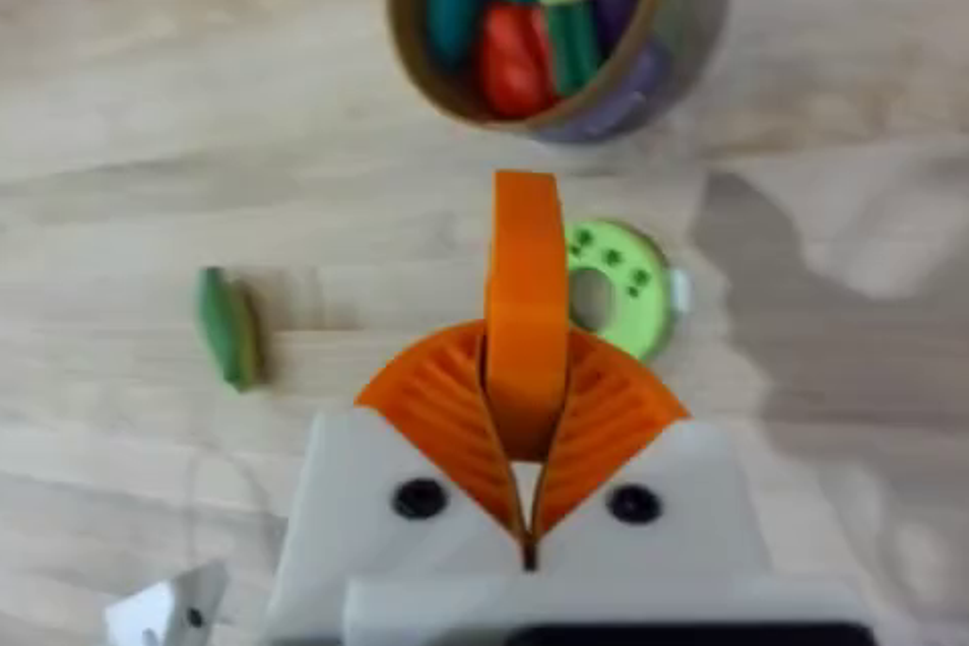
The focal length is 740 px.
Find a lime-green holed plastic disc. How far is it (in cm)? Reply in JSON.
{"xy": [610, 248], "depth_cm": 41.0}
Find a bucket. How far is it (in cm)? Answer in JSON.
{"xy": [596, 114], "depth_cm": 35.9}
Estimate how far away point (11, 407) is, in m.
0.691
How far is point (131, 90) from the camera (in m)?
0.601
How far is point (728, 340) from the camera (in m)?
0.402
